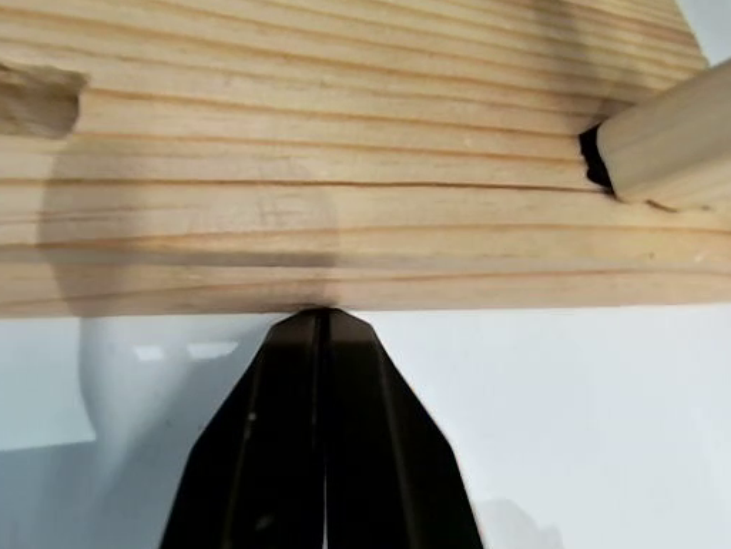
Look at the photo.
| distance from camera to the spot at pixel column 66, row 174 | 6.8 cm. |
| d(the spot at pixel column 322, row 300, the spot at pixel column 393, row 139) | 3.9 cm. |
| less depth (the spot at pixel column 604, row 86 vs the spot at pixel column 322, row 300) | The spot at pixel column 322, row 300. |
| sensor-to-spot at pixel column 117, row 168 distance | 7.1 cm. |
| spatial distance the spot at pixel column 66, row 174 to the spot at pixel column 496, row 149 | 9.0 cm. |
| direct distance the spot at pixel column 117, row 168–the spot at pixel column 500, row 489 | 10.1 cm. |
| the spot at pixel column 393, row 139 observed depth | 9.7 cm. |
